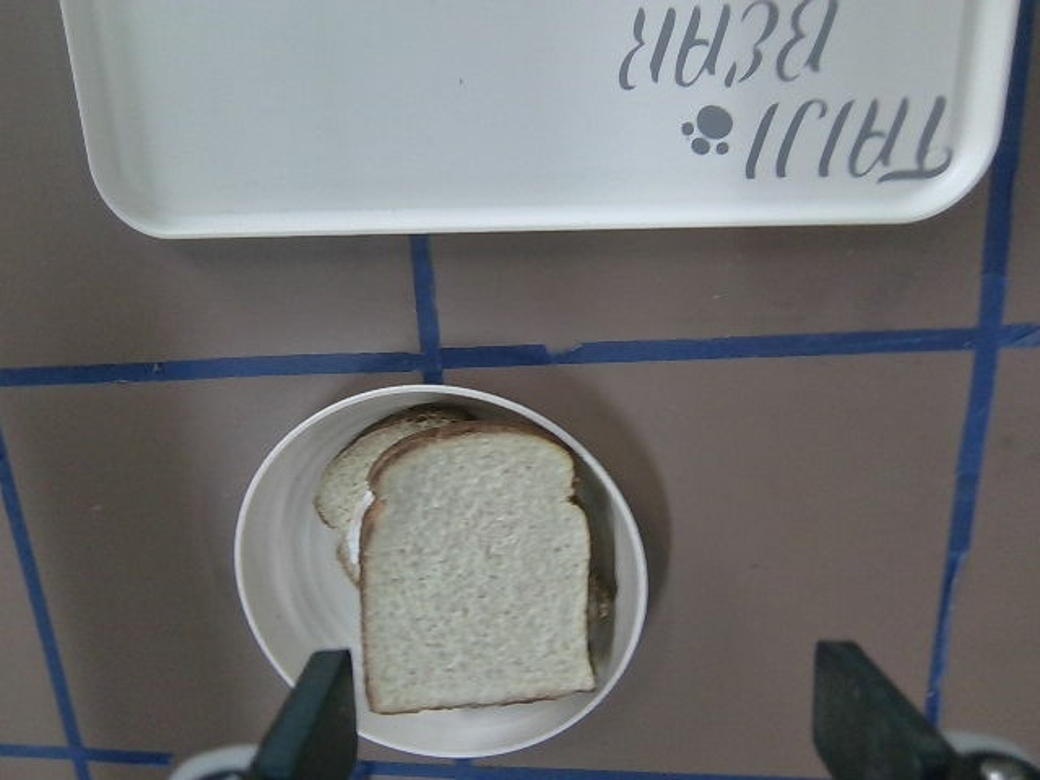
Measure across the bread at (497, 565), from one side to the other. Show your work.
Real size: about 10.1 cm
Edges: (362, 570), (589, 562)
Size in pixels = sqrt((589 - 362)^2 + (570 - 562)^2) = 227 px
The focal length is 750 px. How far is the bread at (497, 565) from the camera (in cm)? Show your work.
Distance from the camera = focal length * real size / size in pixels = 750 * 10.1 / 227 = 33.4 cm
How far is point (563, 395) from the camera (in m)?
0.35
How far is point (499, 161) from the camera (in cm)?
32.2
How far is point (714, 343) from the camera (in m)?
0.34
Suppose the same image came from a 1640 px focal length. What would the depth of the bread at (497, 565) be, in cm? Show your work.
Distance from the camera = focal length * real size / size in pixels = 1640 * 10.1 / 227 = 73.0 cm
